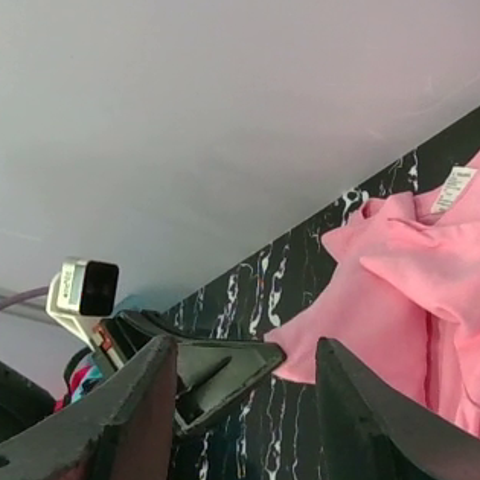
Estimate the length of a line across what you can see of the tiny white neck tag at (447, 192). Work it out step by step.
Physical span ≈ 4.2 cm
Endpoints: (434, 212), (466, 167)
Apparent span = √((466 − 434)² + (212 − 167)²) = 55 px
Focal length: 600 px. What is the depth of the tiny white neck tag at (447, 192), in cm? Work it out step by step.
Distance from the camera = focal length × physical span ÷ apparent span = 600 × 4.2 ÷ 55 = 45.8 cm
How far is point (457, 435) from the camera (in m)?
0.087
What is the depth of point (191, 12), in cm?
41.5
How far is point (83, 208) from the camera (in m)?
0.671
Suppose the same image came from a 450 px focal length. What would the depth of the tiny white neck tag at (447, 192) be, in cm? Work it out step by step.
Distance from the camera = focal length × physical span ÷ apparent span = 450 × 4.2 ÷ 55 = 34.4 cm
